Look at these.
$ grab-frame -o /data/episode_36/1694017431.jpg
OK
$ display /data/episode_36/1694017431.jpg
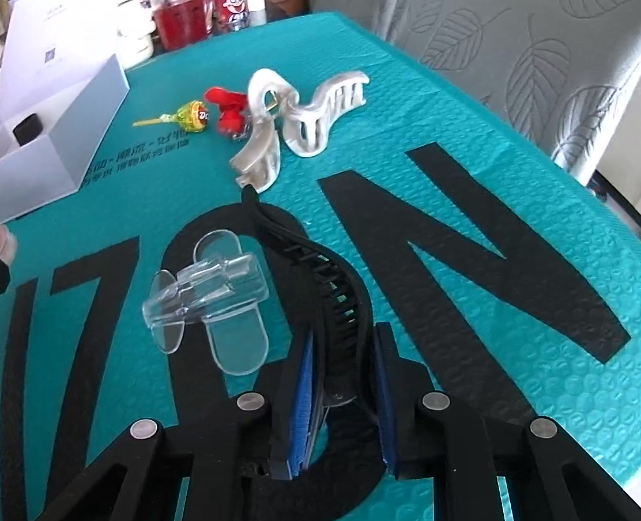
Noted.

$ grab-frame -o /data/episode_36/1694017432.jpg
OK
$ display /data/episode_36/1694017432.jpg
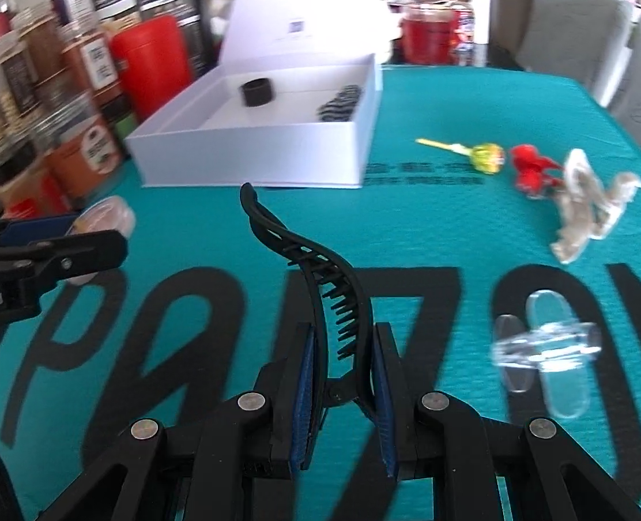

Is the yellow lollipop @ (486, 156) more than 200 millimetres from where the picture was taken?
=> yes
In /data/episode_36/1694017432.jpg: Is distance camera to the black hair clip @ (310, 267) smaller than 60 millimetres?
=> no
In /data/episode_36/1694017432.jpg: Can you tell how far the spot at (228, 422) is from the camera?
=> Estimated at 69 millimetres.
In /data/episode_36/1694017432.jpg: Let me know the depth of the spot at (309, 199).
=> The spot at (309, 199) sits about 279 millimetres away.
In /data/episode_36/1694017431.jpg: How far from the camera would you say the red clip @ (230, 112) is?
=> That's 244 millimetres.
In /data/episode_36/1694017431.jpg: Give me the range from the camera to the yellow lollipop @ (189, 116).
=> 255 millimetres or so.
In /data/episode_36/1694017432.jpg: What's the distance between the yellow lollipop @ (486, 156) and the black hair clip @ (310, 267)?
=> 215 millimetres or so.
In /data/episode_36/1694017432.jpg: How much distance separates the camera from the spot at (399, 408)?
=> Maybe 74 millimetres.
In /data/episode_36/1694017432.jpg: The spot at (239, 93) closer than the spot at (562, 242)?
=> no
